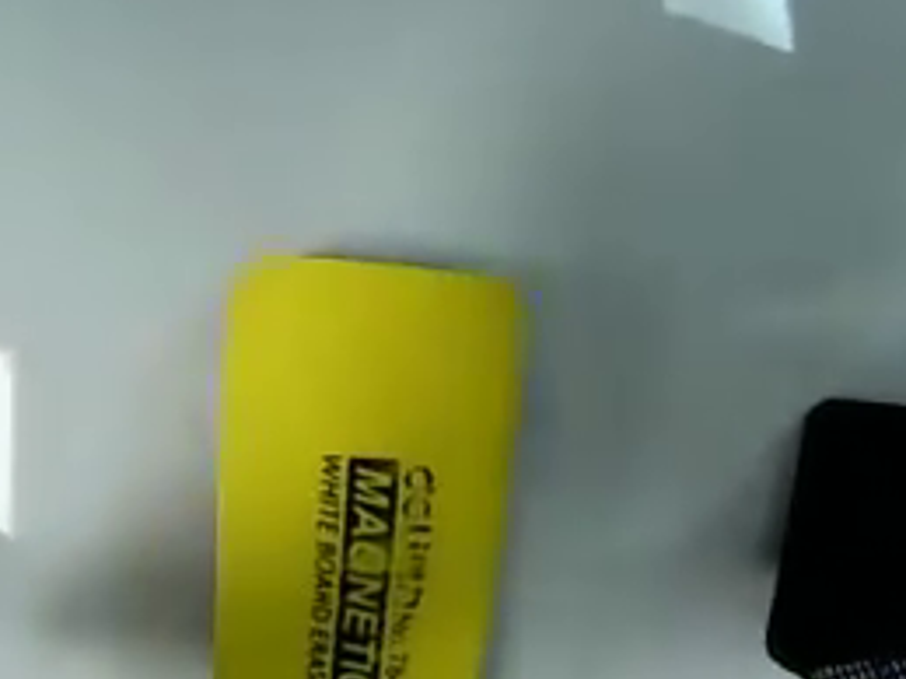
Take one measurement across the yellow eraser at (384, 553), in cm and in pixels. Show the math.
True span ≈ 4.8 cm
Opposite edges: (217, 543), (496, 560)
Span in pixels = √((496 - 217)² + (560 - 543)²) = 280 px
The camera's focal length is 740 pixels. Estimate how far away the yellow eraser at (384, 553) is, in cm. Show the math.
Distance = focal length · true span / span in pixels = 740 · 4.8 / 280 = 12.7 cm
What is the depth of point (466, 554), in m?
0.125
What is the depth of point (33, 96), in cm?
13.2
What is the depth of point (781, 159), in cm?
15.5
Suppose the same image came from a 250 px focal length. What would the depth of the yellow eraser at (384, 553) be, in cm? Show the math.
Distance = focal length · true span / span in pixels = 250 · 4.8 / 280 = 4.3 cm
